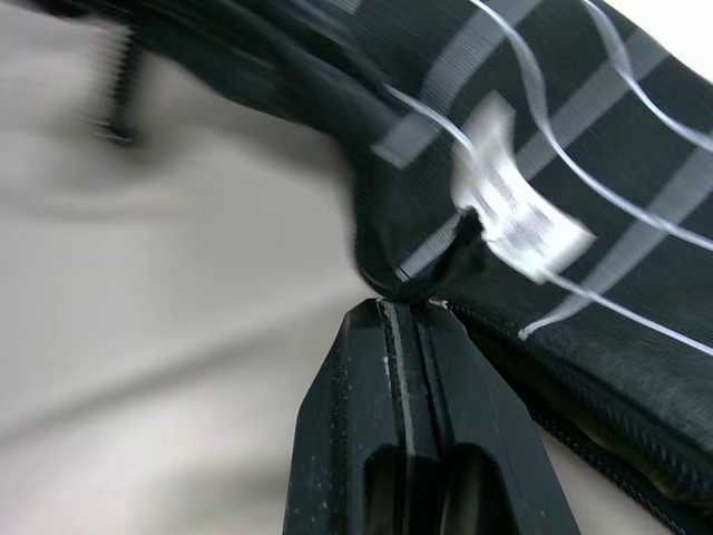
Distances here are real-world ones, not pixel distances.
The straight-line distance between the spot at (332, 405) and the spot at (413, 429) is 12 millimeters.
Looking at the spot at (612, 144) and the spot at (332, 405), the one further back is the spot at (612, 144).
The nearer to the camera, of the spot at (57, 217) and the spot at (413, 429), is the spot at (413, 429).
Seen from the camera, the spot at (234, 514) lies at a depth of 96 millimeters.
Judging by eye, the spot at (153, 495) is 99 millimeters from the camera.
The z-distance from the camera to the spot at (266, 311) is 119 millimeters.
